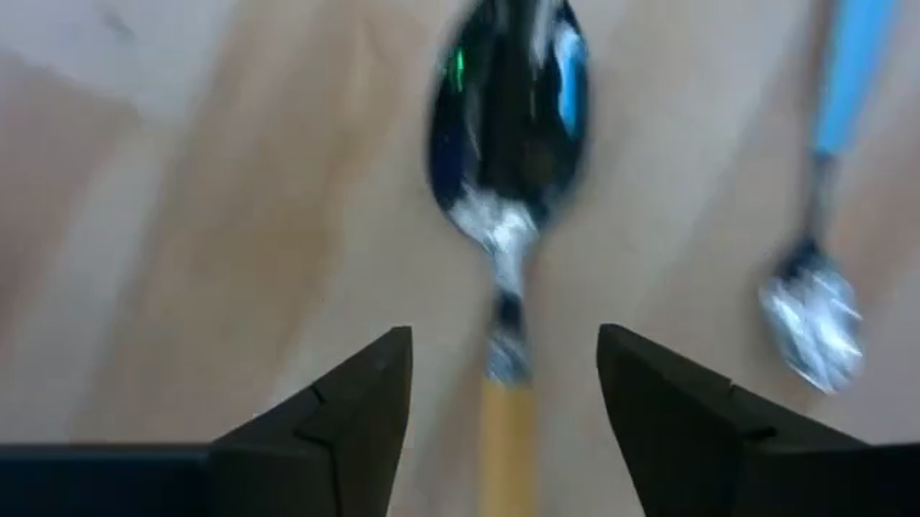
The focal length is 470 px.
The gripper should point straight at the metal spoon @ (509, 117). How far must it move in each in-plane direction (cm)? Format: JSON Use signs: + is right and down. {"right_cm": 0, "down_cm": -5}
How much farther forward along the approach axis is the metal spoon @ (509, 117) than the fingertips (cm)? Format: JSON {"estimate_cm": 2}
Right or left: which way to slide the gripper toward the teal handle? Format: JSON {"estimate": "right"}
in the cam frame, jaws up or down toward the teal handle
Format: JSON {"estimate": "up"}
